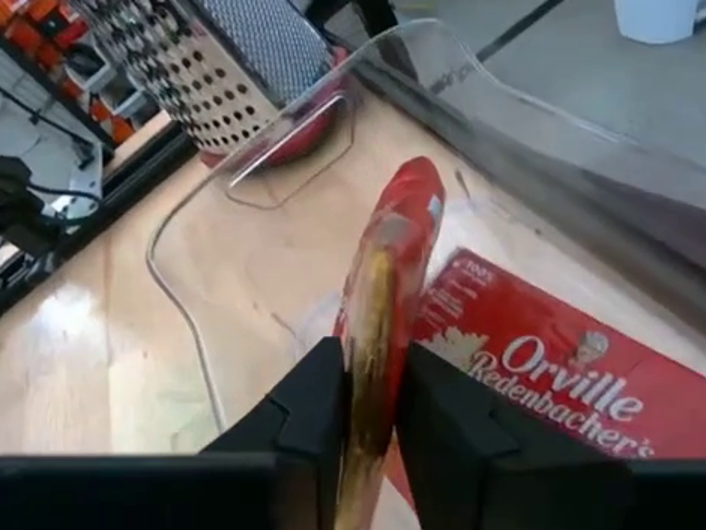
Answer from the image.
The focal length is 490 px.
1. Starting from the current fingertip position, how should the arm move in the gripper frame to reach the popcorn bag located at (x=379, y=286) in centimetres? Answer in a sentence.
The move that takes the tool tip to the popcorn bag located at (x=379, y=286), in its own frame, is 0.1 cm right, 2.3 cm up and 1.4 cm back.
